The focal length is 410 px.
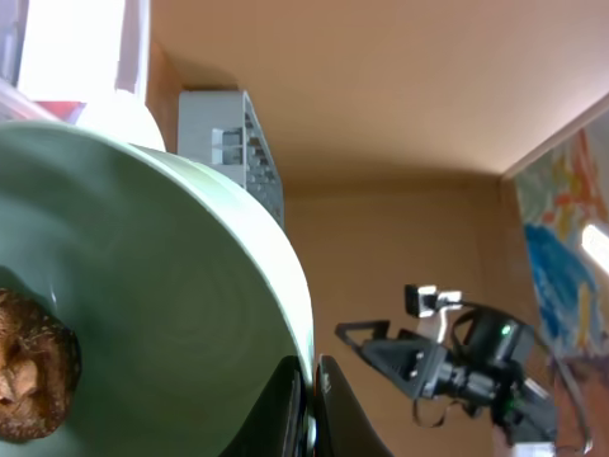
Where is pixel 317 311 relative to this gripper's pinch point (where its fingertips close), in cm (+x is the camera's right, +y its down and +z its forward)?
(3.4, 18.2, 97.5)

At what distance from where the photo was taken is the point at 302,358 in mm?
83

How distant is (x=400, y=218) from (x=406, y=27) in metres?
0.645

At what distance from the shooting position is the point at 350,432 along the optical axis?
0.197ft

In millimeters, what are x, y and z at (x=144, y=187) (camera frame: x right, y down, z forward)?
(-47, -12, 122)

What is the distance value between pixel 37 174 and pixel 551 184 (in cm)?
255.2

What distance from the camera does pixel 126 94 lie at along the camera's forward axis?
0.807 ft

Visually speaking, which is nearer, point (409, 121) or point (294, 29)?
point (294, 29)

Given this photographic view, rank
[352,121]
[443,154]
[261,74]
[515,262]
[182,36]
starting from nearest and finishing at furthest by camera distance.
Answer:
[182,36] < [261,74] < [352,121] < [443,154] < [515,262]

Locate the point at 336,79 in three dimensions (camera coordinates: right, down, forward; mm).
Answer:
(51, -231, 639)

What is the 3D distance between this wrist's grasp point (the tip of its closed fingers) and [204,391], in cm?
7.1

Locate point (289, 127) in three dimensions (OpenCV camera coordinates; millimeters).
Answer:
(-27, -189, 775)

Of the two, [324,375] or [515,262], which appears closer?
[324,375]

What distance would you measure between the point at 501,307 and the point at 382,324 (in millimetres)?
663

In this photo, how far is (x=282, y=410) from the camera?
67mm

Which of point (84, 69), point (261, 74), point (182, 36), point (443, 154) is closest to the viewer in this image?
point (84, 69)

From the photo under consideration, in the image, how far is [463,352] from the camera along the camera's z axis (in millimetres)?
514

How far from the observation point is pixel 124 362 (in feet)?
0.498

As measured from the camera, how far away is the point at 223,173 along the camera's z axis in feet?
1.904

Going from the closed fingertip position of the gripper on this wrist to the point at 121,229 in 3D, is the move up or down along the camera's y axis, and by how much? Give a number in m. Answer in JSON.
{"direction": "up", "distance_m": 0.034}

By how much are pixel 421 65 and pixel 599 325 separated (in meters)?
2.136

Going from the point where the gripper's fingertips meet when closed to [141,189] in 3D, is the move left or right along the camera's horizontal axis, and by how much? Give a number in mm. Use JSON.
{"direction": "left", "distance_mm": 49}

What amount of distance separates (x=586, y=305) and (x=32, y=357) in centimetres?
253.6

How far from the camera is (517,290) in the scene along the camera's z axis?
1084mm

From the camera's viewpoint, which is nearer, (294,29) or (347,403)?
(347,403)

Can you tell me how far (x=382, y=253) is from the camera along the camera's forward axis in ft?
3.618

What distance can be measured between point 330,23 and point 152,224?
1.569ft
